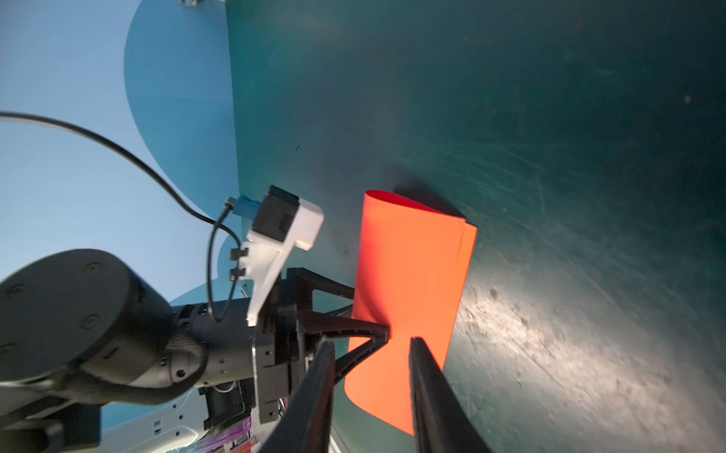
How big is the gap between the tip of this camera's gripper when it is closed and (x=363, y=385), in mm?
174

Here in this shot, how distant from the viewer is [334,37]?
268mm

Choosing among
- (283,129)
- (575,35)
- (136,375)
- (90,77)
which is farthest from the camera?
(90,77)

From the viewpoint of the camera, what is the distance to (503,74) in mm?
144

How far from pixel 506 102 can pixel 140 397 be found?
277mm

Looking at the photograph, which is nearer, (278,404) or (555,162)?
(555,162)

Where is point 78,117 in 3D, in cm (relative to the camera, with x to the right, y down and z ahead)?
(-58.0, -17.4, 51.3)

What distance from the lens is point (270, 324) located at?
179mm

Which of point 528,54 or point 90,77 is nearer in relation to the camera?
point 528,54

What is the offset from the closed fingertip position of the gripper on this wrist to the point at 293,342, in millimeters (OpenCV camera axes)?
(-50, 38, 85)

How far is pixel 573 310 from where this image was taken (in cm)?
13.0

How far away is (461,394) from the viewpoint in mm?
189

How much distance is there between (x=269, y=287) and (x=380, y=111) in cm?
16.2

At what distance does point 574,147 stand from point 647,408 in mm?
114

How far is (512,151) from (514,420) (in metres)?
0.156

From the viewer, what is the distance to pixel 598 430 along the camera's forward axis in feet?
0.418

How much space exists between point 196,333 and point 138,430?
1.146 ft

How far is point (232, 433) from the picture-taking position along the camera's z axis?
427mm

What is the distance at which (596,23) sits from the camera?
112mm

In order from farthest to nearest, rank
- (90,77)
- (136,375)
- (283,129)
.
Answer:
1. (90,77)
2. (283,129)
3. (136,375)

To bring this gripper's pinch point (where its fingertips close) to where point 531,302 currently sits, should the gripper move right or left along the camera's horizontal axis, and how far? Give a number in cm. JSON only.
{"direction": "right", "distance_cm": 9.5}

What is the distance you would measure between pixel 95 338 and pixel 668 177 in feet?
0.873

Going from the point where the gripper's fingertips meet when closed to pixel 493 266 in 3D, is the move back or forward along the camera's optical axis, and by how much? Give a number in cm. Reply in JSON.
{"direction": "forward", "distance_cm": 6.5}

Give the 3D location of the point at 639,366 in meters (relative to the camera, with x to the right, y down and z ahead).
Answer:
(0.122, 0.066, 0.113)

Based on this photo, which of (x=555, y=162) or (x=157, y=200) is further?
(x=157, y=200)

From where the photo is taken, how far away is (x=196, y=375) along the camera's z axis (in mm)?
170

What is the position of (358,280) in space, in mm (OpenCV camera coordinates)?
(-6, 58, 224)
